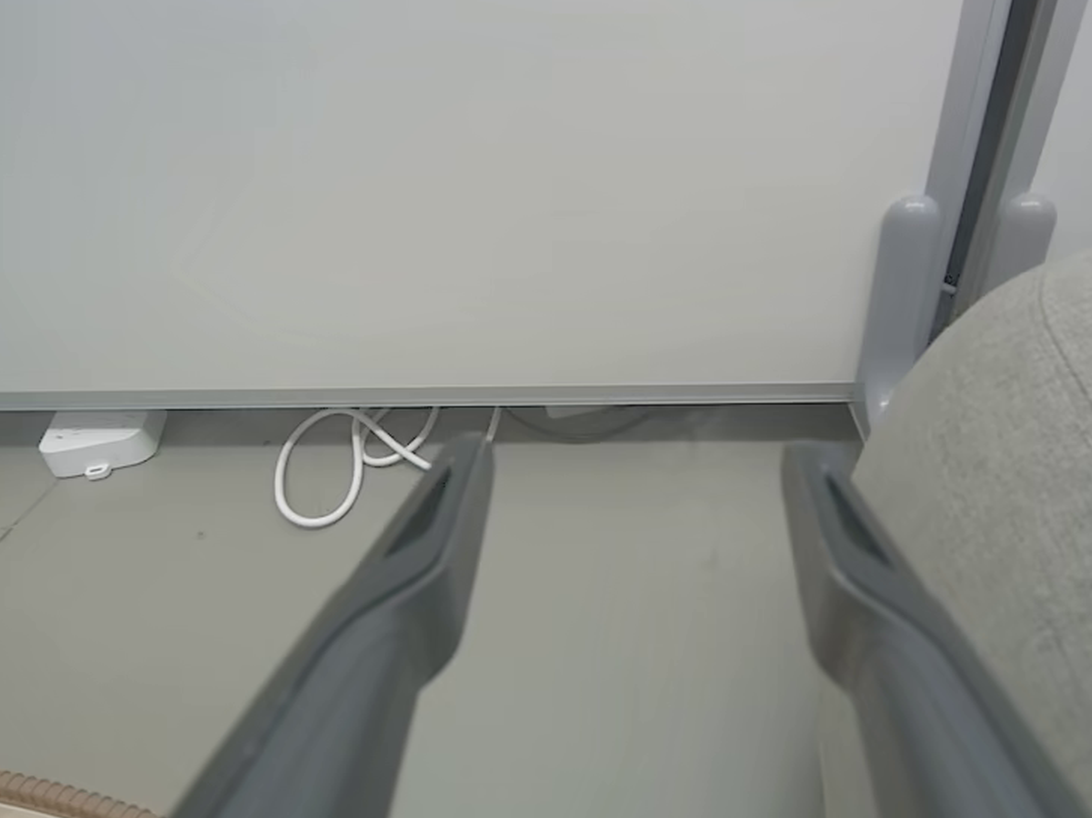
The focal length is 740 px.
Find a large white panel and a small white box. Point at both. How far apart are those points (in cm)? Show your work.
Large white panel: pixel (333, 142), depth ≈ 50.1 cm
Small white box: pixel (100, 442), depth ≈ 67.0 cm
Offset in the image plane ≈ 36.2 cm
Depth offset = 67.0 − 50.1 = 16.9 cm
Total distance = √(offset in the image plane² + depth offset²) = √(36.2² + 16.9²) = 40.0 cm
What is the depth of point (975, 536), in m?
0.199
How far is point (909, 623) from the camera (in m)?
0.074
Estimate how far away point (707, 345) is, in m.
0.601
